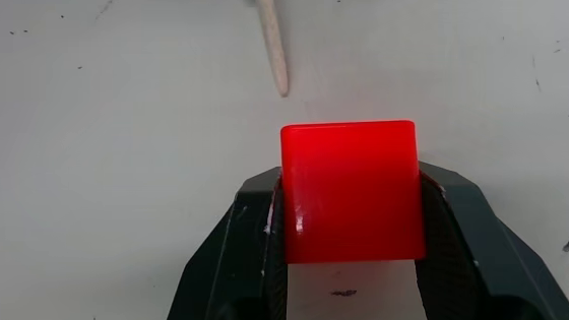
Prompt: Would the red block at [352, 185] go between two walls 1.2 cm apart?
Response: nope

Prompt: Depth to the red block at [352, 185], please. (in centimetres) Round it.
Response: 8

